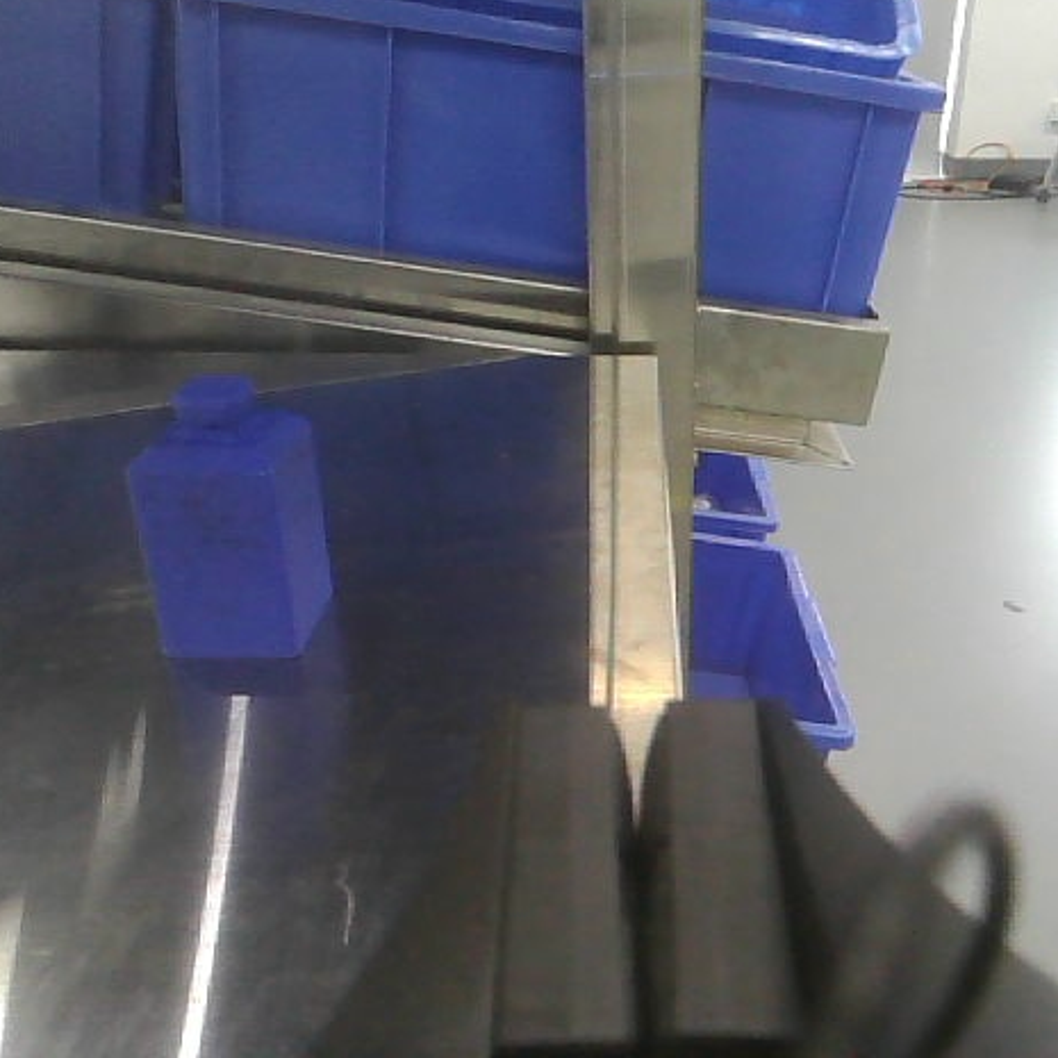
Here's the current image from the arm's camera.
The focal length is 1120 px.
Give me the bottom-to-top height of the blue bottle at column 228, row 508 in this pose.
It stands 84 mm high.
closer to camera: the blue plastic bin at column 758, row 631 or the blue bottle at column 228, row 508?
Closer: the blue bottle
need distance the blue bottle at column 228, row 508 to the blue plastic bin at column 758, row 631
I get 958 mm.
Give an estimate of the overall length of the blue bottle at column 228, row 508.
I'd put the blue bottle at column 228, row 508 at 91 mm.
